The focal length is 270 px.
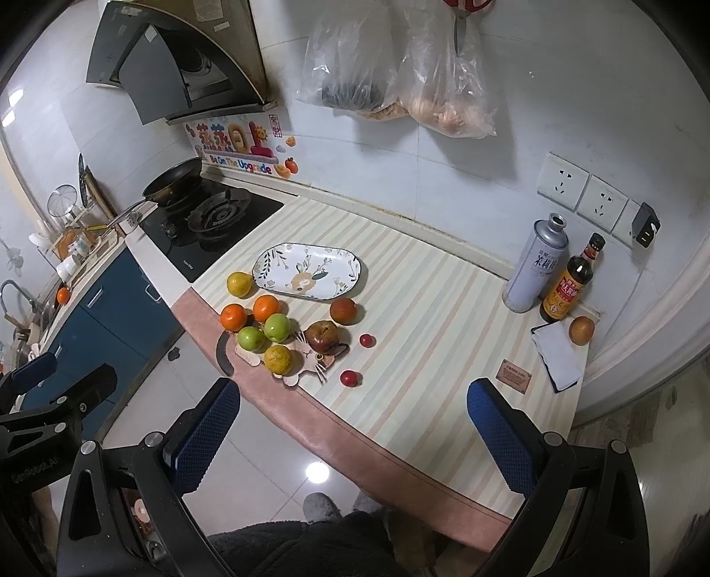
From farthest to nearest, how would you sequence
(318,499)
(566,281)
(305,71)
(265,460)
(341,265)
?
1. (265,460)
2. (318,499)
3. (341,265)
4. (566,281)
5. (305,71)

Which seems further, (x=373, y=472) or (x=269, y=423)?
(x=269, y=423)

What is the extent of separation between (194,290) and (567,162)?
925mm

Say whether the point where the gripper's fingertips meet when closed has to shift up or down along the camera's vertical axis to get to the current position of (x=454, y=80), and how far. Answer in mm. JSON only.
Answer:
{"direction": "up", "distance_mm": 362}

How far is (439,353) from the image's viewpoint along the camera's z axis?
52.0cm

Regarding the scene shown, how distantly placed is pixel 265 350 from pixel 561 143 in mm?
708

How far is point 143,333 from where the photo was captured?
125.2 centimetres

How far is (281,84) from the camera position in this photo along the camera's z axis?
0.56 m

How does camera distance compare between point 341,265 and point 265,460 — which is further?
point 265,460

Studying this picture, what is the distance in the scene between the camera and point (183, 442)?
0.227ft

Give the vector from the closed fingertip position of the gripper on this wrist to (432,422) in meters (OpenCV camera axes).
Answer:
(0.142, 0.181, 0.314)

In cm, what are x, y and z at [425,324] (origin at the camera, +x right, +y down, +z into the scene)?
(15.2, 4.9, 56.2)

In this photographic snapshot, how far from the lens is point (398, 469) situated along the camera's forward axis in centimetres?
40.2

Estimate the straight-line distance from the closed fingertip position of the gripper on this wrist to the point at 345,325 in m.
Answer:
0.45

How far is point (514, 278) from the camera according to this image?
0.51m

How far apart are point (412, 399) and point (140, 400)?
1.73m

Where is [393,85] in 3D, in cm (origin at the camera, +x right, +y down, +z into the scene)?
(7.3, -39.0, 37.9)

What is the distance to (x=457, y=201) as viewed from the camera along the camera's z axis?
55.9 cm

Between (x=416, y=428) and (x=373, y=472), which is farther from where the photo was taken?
(x=416, y=428)

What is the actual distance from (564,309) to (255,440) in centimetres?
133.1

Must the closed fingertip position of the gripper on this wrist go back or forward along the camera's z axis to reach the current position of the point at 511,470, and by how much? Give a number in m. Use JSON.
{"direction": "back", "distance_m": 0.061}

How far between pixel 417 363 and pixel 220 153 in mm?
1174

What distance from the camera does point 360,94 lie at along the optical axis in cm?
39.3

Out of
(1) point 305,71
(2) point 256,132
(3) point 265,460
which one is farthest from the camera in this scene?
(3) point 265,460

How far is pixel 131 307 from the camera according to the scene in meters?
1.13

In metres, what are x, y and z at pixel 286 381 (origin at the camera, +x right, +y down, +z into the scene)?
(-0.131, 0.158, 0.518)

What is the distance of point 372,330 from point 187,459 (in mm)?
508
